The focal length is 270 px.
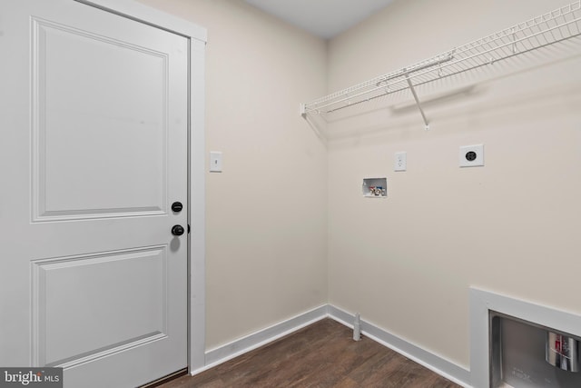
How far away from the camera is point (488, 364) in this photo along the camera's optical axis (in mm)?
1390

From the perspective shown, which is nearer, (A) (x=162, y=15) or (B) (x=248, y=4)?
(A) (x=162, y=15)

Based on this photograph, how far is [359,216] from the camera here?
2.04 metres

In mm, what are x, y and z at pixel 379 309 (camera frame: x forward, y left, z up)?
(1922, -623, -811)

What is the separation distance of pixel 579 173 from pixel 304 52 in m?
1.80

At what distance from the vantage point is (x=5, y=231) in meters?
1.13

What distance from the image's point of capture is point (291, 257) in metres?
2.07

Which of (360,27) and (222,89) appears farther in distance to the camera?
(360,27)

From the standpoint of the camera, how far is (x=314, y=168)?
2211 mm

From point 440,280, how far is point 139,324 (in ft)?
5.56

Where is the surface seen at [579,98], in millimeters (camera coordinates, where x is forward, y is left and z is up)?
(1144, -1210, 399)

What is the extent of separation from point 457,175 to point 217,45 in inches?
63.0

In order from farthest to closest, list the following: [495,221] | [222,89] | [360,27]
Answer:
[360,27] > [222,89] > [495,221]

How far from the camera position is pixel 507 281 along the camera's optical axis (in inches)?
53.3

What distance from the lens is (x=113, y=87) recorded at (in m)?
1.35

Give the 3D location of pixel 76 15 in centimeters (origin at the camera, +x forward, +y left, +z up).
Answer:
(126, 98, 82)

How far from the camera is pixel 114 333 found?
1.38 metres

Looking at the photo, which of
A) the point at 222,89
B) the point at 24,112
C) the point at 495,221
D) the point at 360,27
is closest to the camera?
the point at 24,112

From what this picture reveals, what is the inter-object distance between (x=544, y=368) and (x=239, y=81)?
2265 millimetres

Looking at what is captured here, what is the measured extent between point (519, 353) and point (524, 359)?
3cm

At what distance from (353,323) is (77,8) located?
97.6 inches

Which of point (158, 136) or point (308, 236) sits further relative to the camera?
point (308, 236)

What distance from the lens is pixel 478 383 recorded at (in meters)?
1.42
